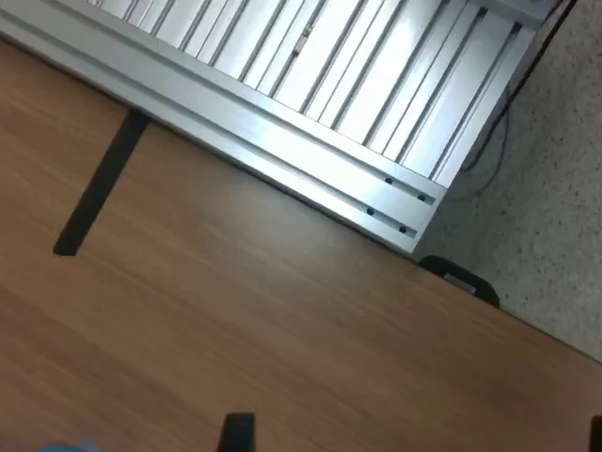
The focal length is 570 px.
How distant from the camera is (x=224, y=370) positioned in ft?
1.733

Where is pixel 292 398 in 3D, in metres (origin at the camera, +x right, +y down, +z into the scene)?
(-0.007, 0.153, 0.518)

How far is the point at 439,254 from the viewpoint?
1251 millimetres

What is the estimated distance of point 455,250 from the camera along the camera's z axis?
1.247 meters

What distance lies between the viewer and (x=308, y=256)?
1.726 feet

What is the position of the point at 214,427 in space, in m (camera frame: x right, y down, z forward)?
(-0.077, 0.181, 0.525)

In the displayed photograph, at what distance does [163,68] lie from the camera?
50.2 centimetres

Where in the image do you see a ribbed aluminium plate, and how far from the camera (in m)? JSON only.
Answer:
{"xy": [310, 84], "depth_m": 0.498}

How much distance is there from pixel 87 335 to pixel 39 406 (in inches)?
3.14

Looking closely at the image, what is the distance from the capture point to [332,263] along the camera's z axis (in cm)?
52.3

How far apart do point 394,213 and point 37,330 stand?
358 millimetres

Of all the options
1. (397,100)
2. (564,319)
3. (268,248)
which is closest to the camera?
(397,100)

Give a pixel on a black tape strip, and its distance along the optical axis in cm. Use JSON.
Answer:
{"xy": [98, 184], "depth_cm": 56.0}

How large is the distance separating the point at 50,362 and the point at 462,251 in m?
0.912

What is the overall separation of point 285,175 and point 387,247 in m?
0.115

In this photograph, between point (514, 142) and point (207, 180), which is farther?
point (514, 142)

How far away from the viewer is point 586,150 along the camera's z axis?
48.24 inches

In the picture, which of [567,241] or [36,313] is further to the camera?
[567,241]

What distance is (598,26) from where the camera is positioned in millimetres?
1240
